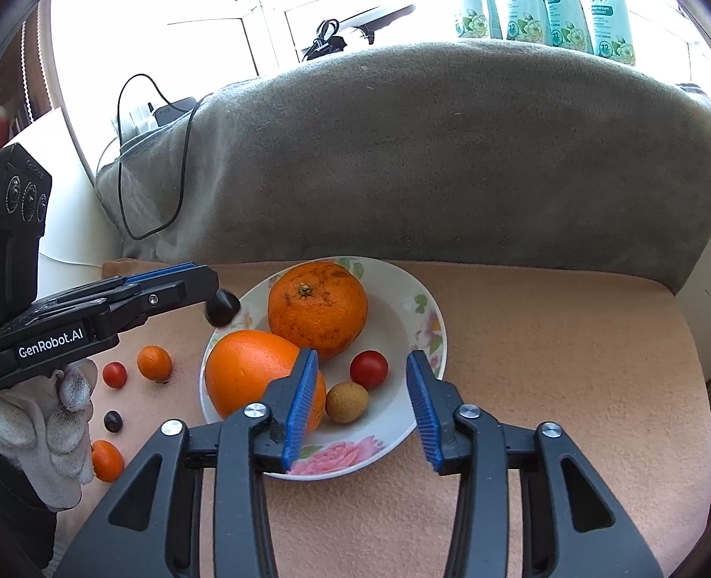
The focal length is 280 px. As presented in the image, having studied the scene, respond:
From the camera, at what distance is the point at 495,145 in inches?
5.78

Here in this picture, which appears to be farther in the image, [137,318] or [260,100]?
[260,100]

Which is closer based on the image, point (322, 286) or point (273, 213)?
point (322, 286)

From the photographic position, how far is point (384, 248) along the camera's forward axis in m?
0.240

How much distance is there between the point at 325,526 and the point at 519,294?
0.699ft

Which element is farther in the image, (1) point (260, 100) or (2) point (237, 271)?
(2) point (237, 271)

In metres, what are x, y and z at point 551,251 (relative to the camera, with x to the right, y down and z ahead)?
(0.158, -0.030, 0.188)

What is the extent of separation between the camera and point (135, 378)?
23.5cm

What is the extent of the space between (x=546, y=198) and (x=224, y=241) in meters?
0.292

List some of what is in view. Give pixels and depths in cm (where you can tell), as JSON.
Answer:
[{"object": "dark grape", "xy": [113, 421]}, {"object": "cherry tomato", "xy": [114, 374]}, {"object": "grey blanket", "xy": [450, 169], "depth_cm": 17.0}, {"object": "small brown fruit", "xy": [347, 402], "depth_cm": 15.6}, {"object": "white floral plate", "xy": [429, 317], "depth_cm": 18.2}]

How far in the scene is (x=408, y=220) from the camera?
0.212m

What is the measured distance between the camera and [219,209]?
0.773 feet

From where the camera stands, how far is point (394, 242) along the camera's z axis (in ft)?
0.763

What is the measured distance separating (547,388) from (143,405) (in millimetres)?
348

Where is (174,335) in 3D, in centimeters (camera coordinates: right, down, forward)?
(-20.4, 5.2, 27.0)

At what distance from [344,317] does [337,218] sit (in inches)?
3.52

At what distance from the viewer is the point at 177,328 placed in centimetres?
27.6

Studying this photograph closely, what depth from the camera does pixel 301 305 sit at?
0.578 feet
